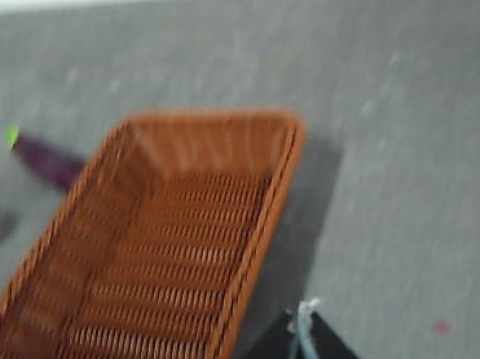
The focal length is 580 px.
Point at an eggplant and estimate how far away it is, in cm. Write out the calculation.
Location: (56, 167)
Edge pixels: (33, 172), (47, 143)
Apparent size = sqrt((47 - 33)^2 + (172 - 143)^2) = 32 px
Actual size ≈ 3.3 cm
Depth = focal length * actual size / apparent size = 580 * 3.3 / 32 = 59.8 cm
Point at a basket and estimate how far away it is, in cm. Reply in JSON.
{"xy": [113, 323], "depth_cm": 45.8}
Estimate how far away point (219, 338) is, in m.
0.37
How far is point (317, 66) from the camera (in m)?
0.64
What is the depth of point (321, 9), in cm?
71.9
